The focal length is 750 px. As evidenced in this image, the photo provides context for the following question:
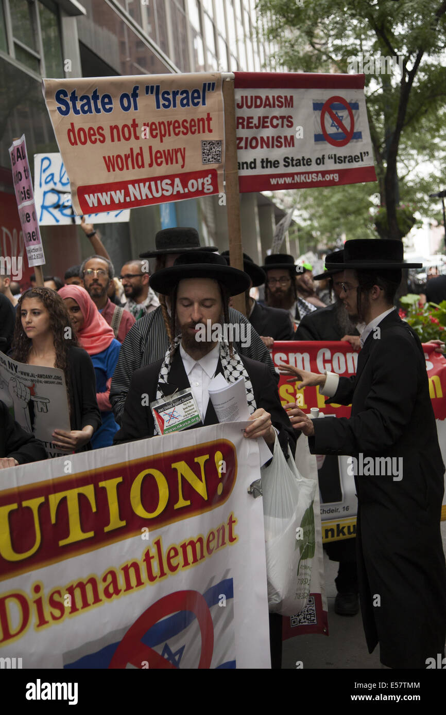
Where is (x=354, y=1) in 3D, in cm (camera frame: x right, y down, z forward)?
(213, -577, 1209)

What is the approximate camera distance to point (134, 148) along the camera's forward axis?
14.8 ft

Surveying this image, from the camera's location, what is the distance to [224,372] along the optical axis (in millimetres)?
3270

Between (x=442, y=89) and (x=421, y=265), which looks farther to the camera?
(x=442, y=89)

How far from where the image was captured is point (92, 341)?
5.44m

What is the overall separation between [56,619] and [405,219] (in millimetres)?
18028

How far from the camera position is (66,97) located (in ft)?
14.3

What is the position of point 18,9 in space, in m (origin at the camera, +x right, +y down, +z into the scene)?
(-3.19, -5.45, 11.68)

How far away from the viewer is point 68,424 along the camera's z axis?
162 inches

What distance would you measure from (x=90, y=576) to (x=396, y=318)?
73.6 inches

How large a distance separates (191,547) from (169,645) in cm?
36

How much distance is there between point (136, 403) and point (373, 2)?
11.2 metres

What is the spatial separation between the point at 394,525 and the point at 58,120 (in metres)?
2.92

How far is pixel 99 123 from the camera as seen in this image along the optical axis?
4434 mm

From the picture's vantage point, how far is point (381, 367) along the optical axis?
337 centimetres

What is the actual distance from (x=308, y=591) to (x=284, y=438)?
69 centimetres

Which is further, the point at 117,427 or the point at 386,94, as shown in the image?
the point at 386,94

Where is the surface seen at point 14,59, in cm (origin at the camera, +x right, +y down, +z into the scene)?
(-320, -457, 1143)

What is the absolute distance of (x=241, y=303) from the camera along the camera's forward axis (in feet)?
16.2

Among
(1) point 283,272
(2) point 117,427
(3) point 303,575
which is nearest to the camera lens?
(3) point 303,575

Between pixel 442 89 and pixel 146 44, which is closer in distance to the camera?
pixel 442 89

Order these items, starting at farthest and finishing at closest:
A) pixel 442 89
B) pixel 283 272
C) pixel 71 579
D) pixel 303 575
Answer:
pixel 442 89, pixel 283 272, pixel 303 575, pixel 71 579

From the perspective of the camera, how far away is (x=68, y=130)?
14.3 ft
